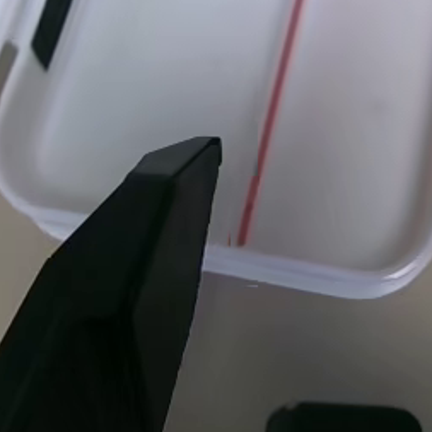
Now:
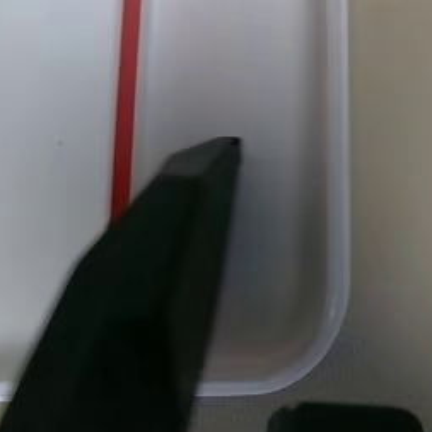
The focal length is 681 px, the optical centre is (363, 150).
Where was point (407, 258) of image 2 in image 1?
out of view
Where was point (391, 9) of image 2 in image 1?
out of view
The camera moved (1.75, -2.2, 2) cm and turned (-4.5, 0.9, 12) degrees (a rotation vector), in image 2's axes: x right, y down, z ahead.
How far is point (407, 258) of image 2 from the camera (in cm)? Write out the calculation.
Match in image 1: out of view, so can't triangulate
Depth: about 11.6 cm
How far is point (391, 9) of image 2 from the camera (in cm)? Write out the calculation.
Match in image 1: out of view, so can't triangulate
Depth: about 12.8 cm
